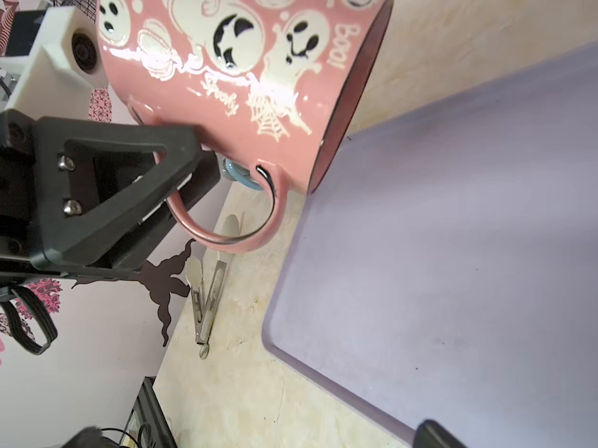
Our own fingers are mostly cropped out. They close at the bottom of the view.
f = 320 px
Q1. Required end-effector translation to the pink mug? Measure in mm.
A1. Left: 8 mm; up: 97 mm; forward: 94 mm.

